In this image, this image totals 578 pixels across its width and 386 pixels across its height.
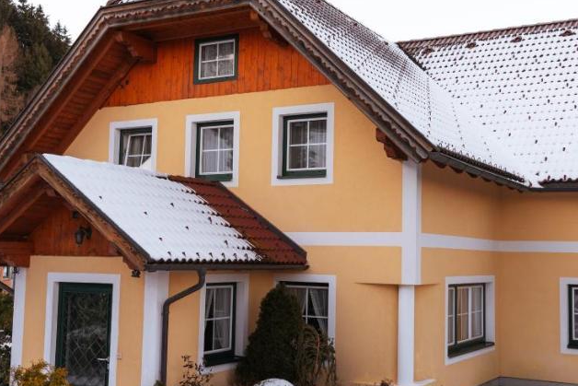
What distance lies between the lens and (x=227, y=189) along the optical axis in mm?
12503

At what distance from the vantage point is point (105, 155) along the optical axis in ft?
45.2

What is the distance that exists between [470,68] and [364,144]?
5.91 m

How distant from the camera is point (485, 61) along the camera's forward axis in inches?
634

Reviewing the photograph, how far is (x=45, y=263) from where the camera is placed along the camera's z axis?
34.6ft

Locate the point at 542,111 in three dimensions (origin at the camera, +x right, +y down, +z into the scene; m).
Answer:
(4.99, -1.61, 14.16)

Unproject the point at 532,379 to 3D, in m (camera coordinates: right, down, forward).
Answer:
(4.46, 3.40, 13.16)

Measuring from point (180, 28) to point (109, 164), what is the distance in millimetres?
3091

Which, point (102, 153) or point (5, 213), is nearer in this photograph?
point (5, 213)

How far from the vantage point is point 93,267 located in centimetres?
1013

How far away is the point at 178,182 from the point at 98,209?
2.57 m

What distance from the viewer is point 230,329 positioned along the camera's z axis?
11.2 metres

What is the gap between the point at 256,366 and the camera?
10.5m

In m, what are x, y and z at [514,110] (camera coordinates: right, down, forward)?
(4.51, -1.66, 14.43)

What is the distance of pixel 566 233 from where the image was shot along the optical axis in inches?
514

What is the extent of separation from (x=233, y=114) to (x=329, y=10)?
128 inches

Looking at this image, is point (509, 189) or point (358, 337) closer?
point (358, 337)

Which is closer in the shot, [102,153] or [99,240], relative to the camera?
[99,240]

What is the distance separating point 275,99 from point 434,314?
436 cm

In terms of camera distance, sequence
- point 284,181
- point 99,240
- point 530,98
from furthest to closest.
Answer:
1. point 530,98
2. point 284,181
3. point 99,240

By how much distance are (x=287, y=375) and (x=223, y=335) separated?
122cm

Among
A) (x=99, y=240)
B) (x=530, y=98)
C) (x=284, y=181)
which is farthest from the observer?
(x=530, y=98)

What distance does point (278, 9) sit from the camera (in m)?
11.1
